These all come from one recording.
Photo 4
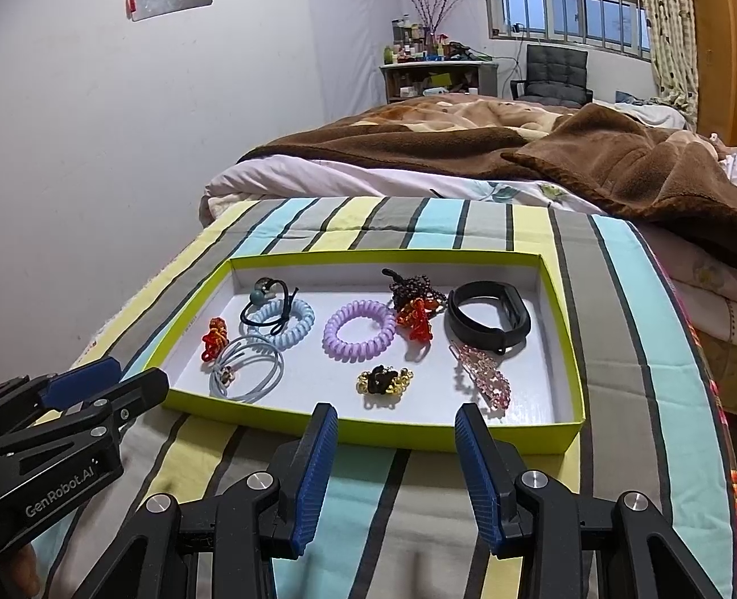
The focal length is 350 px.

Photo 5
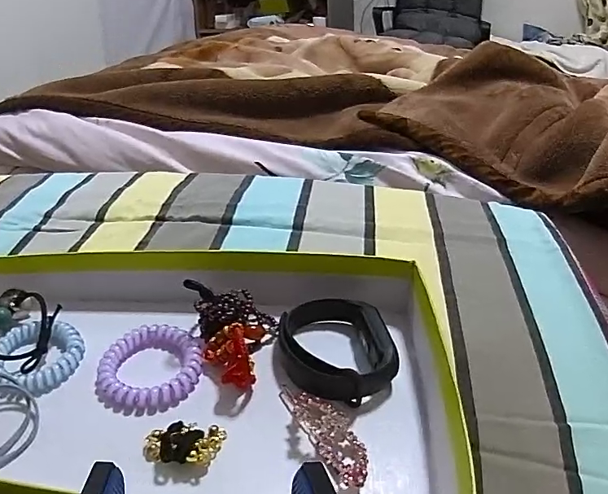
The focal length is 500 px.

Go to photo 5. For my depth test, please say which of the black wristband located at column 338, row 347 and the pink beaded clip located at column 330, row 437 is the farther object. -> Farther: the black wristband
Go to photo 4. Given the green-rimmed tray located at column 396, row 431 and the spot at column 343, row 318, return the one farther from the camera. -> The spot at column 343, row 318 is farther.
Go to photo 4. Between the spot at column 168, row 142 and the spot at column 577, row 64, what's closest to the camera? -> That would be the spot at column 168, row 142.
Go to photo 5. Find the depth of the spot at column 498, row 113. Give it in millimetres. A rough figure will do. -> The depth is 656 mm.
